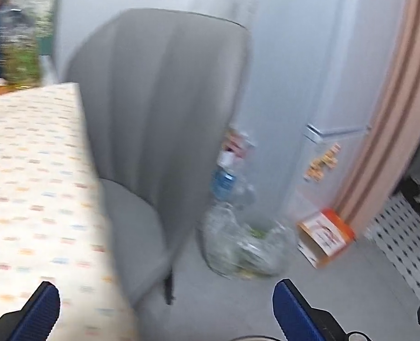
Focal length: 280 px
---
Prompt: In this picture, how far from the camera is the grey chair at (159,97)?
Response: 23.7 inches.

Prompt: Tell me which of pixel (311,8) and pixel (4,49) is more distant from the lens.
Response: Pixel (311,8).

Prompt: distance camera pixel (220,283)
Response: 39.9 inches.

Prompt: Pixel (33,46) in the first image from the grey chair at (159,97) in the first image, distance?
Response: 11.8 inches.

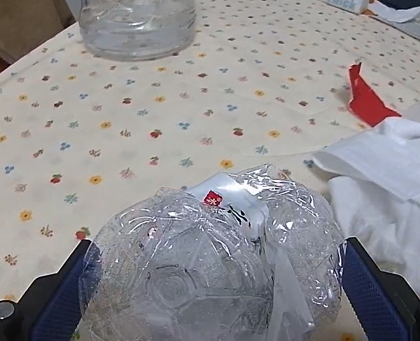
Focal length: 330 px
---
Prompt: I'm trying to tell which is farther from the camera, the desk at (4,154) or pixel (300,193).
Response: The desk at (4,154).

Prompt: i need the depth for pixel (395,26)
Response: 17.8 inches.

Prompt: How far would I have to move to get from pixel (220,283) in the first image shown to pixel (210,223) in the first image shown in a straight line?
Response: 9.5 inches.

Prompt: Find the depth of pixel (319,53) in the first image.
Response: 31.3 inches.

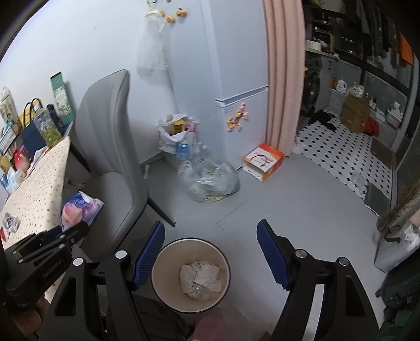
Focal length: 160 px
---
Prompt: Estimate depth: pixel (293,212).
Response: 36.1 inches.

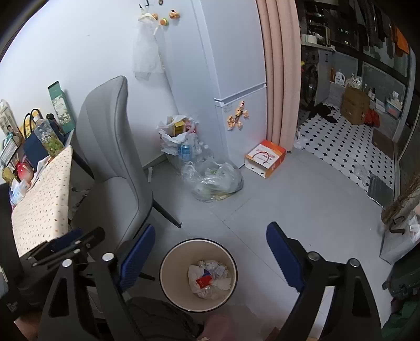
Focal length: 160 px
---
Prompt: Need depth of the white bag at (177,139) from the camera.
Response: 38.7 inches.

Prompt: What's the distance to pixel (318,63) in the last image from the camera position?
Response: 42.9 inches.

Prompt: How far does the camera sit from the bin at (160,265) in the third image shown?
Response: 18.2 inches.

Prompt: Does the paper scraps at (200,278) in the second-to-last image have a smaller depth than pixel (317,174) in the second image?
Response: No.

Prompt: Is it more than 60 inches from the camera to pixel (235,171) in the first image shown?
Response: No.

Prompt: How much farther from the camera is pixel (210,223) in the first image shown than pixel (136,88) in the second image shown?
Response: 29.5 inches.

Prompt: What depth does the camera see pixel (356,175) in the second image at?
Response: 6.6 inches.

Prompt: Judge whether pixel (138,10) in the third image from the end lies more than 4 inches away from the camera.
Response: Yes.

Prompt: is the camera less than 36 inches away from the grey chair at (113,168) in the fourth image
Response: Yes.

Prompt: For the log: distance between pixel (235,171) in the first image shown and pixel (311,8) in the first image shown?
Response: 26.3 inches.

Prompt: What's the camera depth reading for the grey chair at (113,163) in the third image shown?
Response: 26.9 inches.

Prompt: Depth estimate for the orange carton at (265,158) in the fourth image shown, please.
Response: 43.0 inches.

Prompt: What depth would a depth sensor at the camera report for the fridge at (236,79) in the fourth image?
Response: 28.8 inches.

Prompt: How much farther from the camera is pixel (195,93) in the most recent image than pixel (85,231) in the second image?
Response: 27.4 inches.

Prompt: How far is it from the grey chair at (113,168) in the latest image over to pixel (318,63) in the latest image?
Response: 82.1 inches.

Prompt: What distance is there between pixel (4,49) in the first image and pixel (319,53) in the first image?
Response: 33.4 inches.

